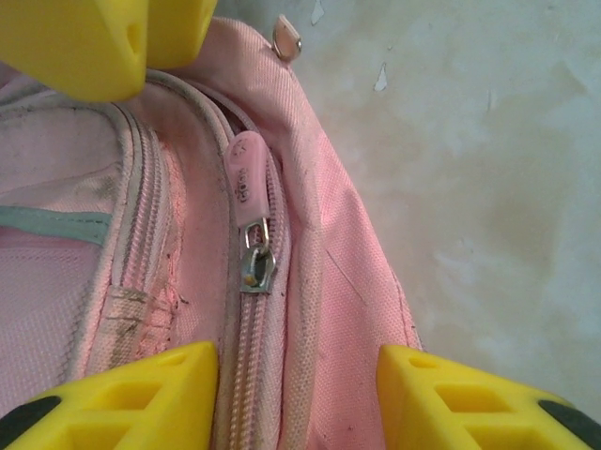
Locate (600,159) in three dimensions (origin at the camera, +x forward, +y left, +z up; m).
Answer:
(0.113, -0.095, 0.021)

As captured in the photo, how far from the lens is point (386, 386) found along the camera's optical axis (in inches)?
3.39

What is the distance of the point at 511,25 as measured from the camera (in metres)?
0.131

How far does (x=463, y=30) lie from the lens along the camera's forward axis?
0.139 metres

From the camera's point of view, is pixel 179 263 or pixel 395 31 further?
pixel 395 31

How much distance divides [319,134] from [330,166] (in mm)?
13

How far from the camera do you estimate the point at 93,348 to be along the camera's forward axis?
0.286ft

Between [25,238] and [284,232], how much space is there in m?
0.081

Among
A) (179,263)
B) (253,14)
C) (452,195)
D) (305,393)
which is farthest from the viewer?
(253,14)

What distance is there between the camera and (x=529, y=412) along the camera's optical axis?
0.061 metres

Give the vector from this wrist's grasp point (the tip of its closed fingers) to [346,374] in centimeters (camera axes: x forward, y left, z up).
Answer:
(0.6, -1.3, -0.5)

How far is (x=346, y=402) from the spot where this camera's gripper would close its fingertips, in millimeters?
18

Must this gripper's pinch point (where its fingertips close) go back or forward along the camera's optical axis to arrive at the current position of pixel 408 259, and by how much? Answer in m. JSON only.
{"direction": "forward", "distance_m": 0.042}

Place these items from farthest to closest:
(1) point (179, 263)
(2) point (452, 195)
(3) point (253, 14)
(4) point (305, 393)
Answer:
1. (3) point (253, 14)
2. (2) point (452, 195)
3. (1) point (179, 263)
4. (4) point (305, 393)

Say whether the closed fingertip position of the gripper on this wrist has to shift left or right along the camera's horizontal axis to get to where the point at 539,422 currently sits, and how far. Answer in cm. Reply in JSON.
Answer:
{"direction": "right", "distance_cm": 3.8}

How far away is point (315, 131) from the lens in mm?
115

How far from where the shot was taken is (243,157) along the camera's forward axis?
10.4 cm

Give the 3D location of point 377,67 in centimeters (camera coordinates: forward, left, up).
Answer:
(15.3, -3.5, 6.7)

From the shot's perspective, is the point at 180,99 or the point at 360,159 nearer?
the point at 180,99

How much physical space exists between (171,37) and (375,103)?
85 millimetres

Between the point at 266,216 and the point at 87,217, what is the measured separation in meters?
0.052

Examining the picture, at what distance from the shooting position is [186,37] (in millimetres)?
99

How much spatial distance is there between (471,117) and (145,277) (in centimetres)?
12.2

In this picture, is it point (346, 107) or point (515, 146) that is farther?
point (346, 107)

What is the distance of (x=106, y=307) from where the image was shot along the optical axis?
0.090 meters

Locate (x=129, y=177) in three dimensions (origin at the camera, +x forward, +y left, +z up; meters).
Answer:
(0.103, 0.046, 0.014)

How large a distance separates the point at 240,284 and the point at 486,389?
5.9cm
